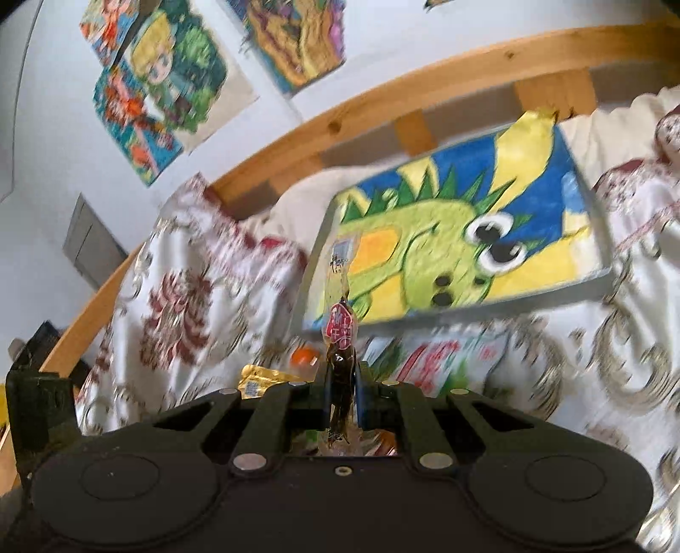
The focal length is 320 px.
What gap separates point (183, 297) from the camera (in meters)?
0.445

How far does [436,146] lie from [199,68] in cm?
48.3

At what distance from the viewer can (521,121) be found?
30.4 cm

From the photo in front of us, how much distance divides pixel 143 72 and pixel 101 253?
1032 mm

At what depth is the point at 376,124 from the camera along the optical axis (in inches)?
16.30

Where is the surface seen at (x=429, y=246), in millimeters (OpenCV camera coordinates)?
(97, -54, 352)

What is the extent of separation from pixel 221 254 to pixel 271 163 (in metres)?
0.183

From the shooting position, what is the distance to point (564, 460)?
0.154ft

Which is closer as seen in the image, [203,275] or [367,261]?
[367,261]

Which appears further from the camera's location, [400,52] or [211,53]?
[211,53]

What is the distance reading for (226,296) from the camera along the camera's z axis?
0.480 meters

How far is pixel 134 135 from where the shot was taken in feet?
2.084

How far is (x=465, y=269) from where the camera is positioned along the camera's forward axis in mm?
302

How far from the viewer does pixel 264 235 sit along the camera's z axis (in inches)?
19.50

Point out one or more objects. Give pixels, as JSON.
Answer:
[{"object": "thin clear sachet", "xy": [340, 336]}]

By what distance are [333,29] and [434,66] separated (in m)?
0.185

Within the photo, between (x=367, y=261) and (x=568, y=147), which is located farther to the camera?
(x=367, y=261)

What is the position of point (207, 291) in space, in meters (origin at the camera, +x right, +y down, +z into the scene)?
(-0.223, -0.004, 0.489)
